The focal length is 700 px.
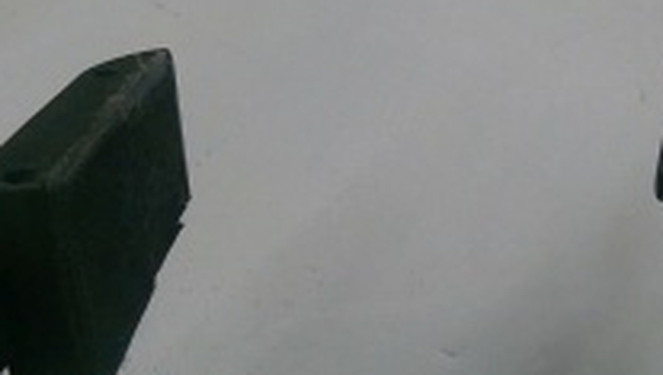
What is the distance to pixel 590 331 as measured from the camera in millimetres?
138

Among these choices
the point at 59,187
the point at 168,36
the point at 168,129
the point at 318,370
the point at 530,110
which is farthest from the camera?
the point at 168,36

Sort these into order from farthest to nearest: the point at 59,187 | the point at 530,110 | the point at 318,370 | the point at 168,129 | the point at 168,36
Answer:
the point at 168,36, the point at 530,110, the point at 318,370, the point at 168,129, the point at 59,187

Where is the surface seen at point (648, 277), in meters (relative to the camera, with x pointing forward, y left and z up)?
(0.140, -0.066, -0.019)

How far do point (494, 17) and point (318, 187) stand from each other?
7.3 centimetres

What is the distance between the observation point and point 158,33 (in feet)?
0.83

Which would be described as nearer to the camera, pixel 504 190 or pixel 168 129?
pixel 168 129

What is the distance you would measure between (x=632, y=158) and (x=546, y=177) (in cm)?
2.0

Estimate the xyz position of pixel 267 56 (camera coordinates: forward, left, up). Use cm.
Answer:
(22.5, 2.0, 4.3)

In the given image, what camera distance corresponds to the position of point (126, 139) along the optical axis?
0.305ft

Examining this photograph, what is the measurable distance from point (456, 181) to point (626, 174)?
1.57 inches

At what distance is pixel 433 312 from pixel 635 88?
77 millimetres

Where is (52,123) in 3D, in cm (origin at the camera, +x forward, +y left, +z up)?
(8.9, 3.5, 0.8)

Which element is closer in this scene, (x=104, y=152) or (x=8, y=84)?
(x=104, y=152)

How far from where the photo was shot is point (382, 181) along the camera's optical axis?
0.18m

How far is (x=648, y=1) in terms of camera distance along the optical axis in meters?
0.18

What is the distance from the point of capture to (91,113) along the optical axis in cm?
9.1

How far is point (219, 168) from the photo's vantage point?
0.20m

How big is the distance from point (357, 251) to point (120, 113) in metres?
0.09

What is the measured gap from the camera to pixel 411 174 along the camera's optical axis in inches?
6.96

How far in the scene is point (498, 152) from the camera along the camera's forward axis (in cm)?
17.1

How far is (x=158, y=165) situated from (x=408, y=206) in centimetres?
8.1

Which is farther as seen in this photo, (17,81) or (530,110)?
(17,81)
